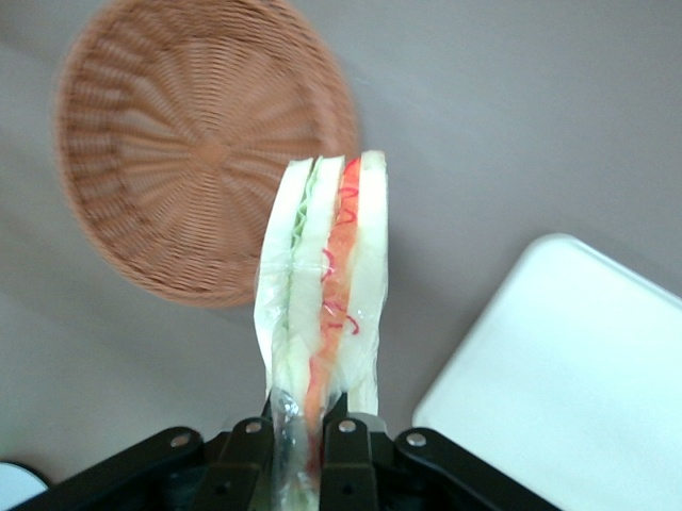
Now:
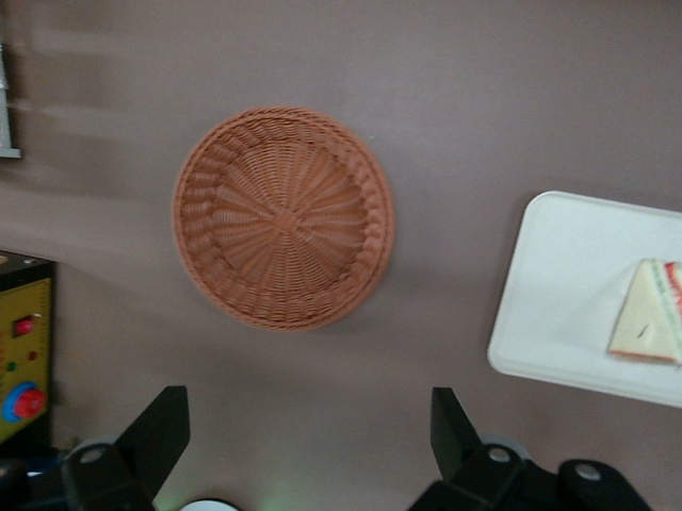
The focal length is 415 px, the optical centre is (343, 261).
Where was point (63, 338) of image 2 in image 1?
out of view
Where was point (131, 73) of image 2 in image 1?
out of view
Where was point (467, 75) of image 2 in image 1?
[519, 38]
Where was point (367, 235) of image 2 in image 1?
hidden
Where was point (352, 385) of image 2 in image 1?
[236, 392]
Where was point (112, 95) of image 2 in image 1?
out of view
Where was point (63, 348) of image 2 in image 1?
out of view
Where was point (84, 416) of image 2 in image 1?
out of view
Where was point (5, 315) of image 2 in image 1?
out of view
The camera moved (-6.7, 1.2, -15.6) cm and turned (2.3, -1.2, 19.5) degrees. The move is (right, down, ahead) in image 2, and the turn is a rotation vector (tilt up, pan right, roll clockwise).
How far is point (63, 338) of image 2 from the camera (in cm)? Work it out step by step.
In image 1: out of view, so can't triangulate
Estimated depth: about 65.7 cm
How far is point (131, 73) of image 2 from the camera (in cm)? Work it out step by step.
In image 1: out of view, so can't triangulate
Estimated depth: about 56.6 cm
